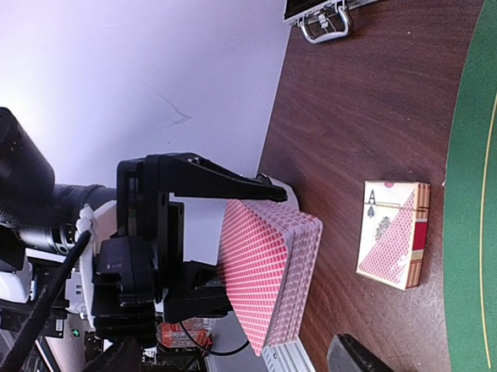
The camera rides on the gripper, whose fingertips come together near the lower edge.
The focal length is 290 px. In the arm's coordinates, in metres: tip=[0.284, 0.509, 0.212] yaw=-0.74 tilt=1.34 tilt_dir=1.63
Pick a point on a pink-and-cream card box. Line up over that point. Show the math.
Pink-and-cream card box: pixel (394, 232)
Spot straight below the gripper: (481, 295)
Offset right in the picture ≈ -0.067 m
Offset up in the picture ≈ 0.065 m
Picture right, in the arm's axes = (cos(yaw), sin(yaw)) = (cos(-0.74), sin(-0.74)) = (0.738, -0.674)
Picture up, in the arm's axes = (-sin(yaw), cos(yaw)) = (0.674, 0.738)
Move = offset right × picture right + offset up × picture up = -0.067 × (0.738, -0.674) + 0.065 × (0.674, 0.738) = (-0.006, 0.093) m
Goal = tip + move = (0.284, 0.509) + (-0.006, 0.093) = (0.278, 0.602) m
Length of the move = √((-0.006)² + 0.093²) = 0.093 m
Already lined up (within 0.02 m)? 0.093 ≥ 0.02, so no
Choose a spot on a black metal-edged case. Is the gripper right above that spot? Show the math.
Black metal-edged case: pixel (323, 21)
Spot straight below the gripper: (481, 295)
Offset right in the picture ≈ -0.074 m
Offset up in the picture ≈ 0.344 m
Picture right, in the arm's axes = (cos(yaw), sin(yaw)) = (cos(-0.74), sin(-0.74)) = (0.738, -0.674)
Picture up, in the arm's axes = (-sin(yaw), cos(yaw)) = (0.674, 0.738)
Move = offset right × picture right + offset up × picture up = -0.074 × (0.738, -0.674) + 0.344 × (0.674, 0.738) = (0.177, 0.304) m
Goal = tip + move = (0.284, 0.509) + (0.177, 0.304) = (0.461, 0.813) m
Length of the move = √(0.177² + 0.304²) = 0.352 m
Lined up (within 0.02 m)? 0.352 ≥ 0.02, so no
